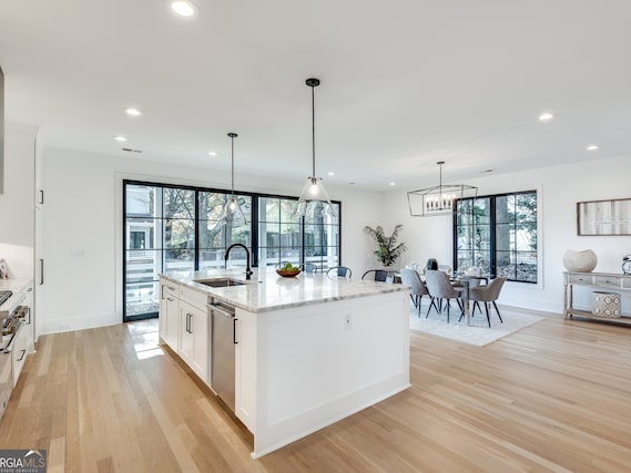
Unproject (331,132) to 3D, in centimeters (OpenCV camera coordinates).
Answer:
(19, -125, 398)

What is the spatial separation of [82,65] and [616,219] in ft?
23.3

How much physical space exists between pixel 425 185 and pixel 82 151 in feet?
21.8

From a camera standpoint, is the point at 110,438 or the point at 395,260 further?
the point at 395,260

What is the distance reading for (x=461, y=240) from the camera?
23.5 ft

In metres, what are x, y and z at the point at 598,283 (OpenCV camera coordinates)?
(4.39, 0.72, 4.95)

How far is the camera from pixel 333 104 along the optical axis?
3.16m

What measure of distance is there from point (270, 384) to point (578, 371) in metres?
3.15

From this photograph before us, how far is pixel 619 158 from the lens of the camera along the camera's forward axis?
5.06 metres

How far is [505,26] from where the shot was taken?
1964 mm

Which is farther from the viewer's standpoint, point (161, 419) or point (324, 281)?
point (324, 281)

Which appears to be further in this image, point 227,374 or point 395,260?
point 395,260

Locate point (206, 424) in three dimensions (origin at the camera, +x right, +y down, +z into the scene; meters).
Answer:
(-0.78, 1.36, 2.44)

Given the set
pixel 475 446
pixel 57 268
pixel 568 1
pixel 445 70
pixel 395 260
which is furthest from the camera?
pixel 395 260

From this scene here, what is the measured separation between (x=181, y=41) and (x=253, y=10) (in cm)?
61

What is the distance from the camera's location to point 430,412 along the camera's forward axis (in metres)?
2.53

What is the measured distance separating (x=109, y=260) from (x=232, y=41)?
14.3 ft

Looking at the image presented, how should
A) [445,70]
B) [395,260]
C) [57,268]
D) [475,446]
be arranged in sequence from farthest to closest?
[395,260], [57,268], [445,70], [475,446]

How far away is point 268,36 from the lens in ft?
7.00

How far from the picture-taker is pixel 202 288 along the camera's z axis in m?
2.91

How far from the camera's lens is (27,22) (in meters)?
2.06

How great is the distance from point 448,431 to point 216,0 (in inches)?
120

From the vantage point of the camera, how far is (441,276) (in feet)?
16.3
